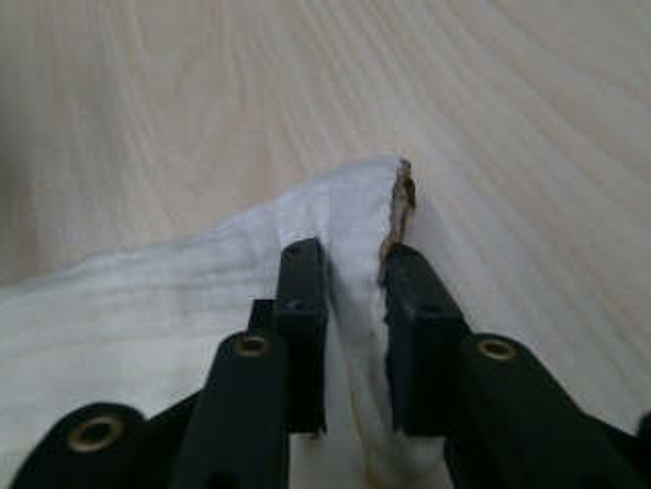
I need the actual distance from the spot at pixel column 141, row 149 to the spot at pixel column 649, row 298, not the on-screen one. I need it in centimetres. Best guess: 15.2 cm.
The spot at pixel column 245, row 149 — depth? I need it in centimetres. Around 14.1 cm.
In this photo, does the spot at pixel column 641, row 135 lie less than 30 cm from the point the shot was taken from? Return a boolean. True
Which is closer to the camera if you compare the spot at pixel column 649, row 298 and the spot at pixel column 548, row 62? The spot at pixel column 649, row 298 is closest.
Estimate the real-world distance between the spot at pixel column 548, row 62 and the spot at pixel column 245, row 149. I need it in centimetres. They're about 10.3 cm apart.
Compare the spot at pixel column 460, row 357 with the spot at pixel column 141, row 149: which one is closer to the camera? It's the spot at pixel column 460, row 357.
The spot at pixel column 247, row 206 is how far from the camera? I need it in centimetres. I'd say 13.2 cm.
